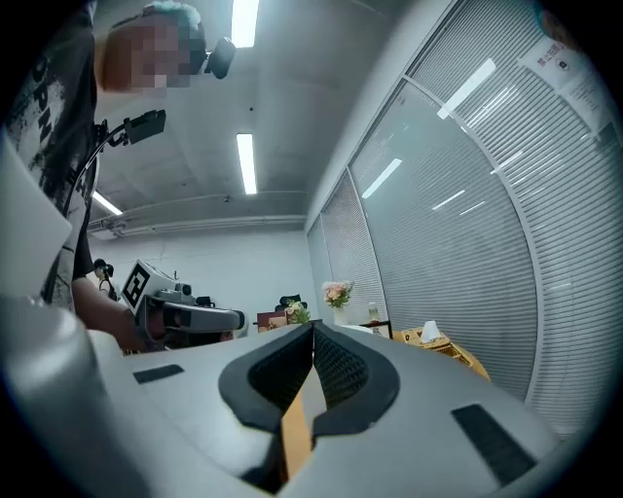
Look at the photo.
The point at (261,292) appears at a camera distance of 3.12 meters.
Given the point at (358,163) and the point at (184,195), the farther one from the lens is the point at (184,195).
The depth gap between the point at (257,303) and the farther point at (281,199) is 0.68 meters.
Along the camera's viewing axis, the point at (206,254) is 3.16 meters out.
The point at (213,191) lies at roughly 3.25 meters from the camera.
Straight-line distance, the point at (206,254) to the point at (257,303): 1.76 meters.
